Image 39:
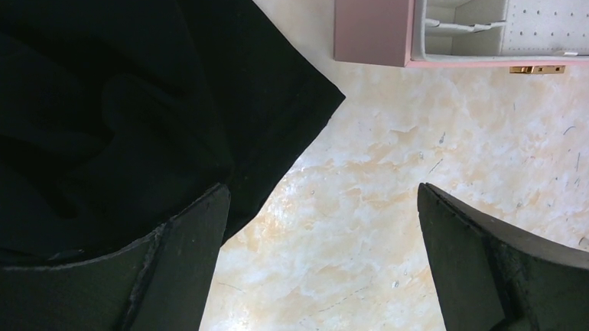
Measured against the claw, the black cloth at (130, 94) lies left.
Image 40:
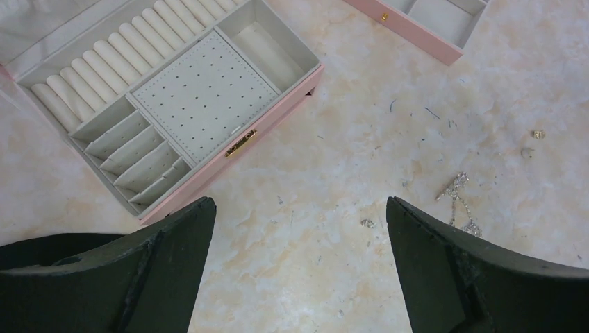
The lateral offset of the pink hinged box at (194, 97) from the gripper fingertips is 3.9 inches left.
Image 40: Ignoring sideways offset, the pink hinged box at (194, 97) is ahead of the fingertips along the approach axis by 6.0 inches.
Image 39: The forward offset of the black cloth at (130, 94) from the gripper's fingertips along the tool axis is 1.2 inches.
